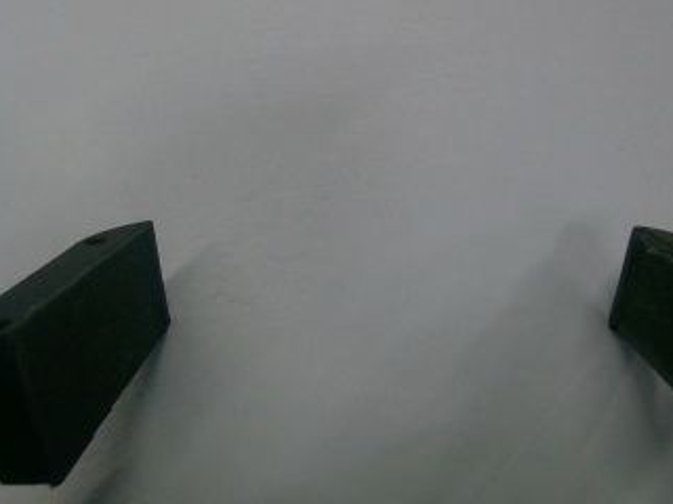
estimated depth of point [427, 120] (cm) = 11.6
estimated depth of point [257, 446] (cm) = 8.7
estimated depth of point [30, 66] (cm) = 12.5
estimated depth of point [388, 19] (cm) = 13.0
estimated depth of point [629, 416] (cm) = 8.8
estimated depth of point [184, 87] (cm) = 12.2
